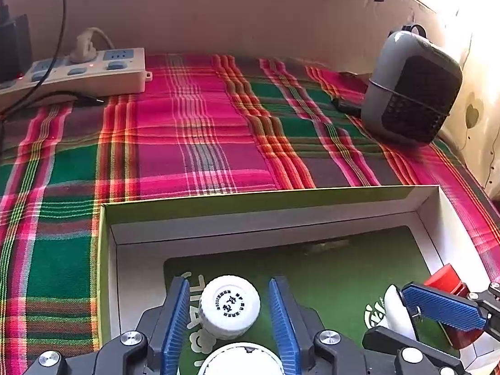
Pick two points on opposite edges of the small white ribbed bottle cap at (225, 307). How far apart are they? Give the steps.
True size ≈ 2.7 cm
Opposite edges: (199, 307), (259, 307)
Apparent size = 259 - 199 = 60 px
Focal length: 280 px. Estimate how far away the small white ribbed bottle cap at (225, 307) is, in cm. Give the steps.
Distance from the camera = focal length · true size / apparent size = 280 · 2.7 / 60 = 12.6 cm
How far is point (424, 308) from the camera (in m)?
0.13
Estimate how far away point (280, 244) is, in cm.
16.6
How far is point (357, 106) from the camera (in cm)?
31.1
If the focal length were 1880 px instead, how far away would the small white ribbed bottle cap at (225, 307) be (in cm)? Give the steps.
Distance from the camera = focal length · true size / apparent size = 1880 · 2.7 / 60 = 84.6 cm
